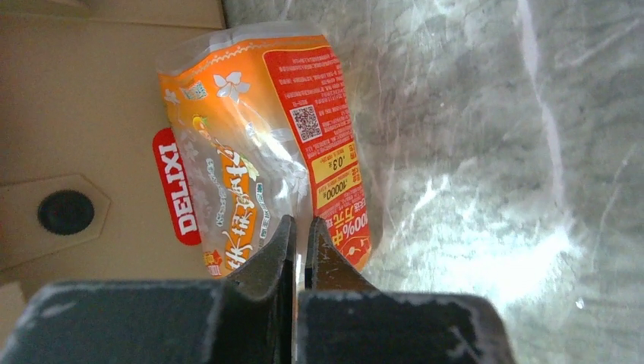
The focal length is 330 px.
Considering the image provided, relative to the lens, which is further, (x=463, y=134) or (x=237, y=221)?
(x=237, y=221)

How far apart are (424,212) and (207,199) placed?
0.388 ft

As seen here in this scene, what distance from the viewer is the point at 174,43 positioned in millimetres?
205

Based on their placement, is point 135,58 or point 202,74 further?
point 135,58

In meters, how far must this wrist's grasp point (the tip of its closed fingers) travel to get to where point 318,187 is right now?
0.017

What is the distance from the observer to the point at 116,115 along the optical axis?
182 millimetres

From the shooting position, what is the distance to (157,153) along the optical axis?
20.3 cm

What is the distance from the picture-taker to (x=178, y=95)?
160mm

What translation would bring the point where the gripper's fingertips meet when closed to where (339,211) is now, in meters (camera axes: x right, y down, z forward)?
(0.015, -0.004, 0.009)

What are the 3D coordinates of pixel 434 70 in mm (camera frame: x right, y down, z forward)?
(51, -51, 147)

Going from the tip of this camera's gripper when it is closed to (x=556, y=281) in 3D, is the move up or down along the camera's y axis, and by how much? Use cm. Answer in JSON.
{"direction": "down", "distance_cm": 2.3}

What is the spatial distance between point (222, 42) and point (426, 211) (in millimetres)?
124

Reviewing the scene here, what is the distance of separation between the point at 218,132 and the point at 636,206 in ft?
0.537

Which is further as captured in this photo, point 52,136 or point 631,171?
point 52,136

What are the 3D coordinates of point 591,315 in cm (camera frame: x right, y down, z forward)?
(10.7, 5.2, 12.7)

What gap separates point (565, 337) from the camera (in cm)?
13.6

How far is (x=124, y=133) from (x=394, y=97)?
0.152 metres

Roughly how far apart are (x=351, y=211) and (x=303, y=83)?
66 mm

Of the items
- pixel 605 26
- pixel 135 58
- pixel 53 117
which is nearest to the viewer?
pixel 605 26

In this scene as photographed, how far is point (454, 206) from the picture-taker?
0.515ft

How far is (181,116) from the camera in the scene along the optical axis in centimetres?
16.7

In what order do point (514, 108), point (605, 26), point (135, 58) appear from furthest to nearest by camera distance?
point (135, 58), point (514, 108), point (605, 26)

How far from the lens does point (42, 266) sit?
158 millimetres

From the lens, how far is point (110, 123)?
7.09 inches

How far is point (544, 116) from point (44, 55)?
22.0 centimetres

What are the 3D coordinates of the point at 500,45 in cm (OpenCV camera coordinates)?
(7.0, -5.4, 12.7)

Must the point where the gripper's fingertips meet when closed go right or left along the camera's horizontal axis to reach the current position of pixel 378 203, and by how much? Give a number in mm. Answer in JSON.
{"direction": "right", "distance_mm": 39}
